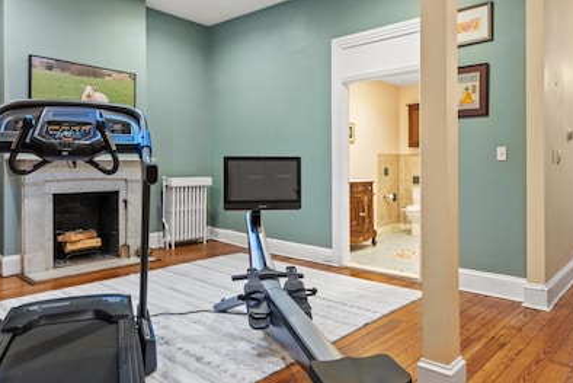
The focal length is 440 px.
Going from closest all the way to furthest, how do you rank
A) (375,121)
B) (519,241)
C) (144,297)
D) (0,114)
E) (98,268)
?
(0,114) < (144,297) < (519,241) < (98,268) < (375,121)

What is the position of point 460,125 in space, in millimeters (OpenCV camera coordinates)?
(1437, -550, 3719)

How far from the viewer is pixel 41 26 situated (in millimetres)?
4102

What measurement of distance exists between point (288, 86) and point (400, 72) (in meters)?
1.40

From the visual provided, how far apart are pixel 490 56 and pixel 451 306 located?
2.33m

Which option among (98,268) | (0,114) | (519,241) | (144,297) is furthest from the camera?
(98,268)

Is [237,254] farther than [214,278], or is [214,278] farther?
[237,254]

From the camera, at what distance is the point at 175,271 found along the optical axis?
4.18 metres

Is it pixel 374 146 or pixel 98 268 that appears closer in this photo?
pixel 98 268

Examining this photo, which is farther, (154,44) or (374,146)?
(374,146)

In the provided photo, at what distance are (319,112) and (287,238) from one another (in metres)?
1.45

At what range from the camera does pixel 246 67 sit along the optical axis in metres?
5.46

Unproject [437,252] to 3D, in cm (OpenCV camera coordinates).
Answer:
(69, 28, 208)

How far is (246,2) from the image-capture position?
5053mm

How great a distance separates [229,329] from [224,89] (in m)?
3.71

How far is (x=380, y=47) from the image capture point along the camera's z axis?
4212 millimetres

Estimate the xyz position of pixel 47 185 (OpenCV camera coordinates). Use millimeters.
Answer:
(-2285, -59, 4118)

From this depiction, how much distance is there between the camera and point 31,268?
13.2 feet

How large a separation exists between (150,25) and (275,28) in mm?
1554

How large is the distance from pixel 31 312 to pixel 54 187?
7.34 ft

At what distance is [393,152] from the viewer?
728 centimetres

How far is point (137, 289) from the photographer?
362 cm

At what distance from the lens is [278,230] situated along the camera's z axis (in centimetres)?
515
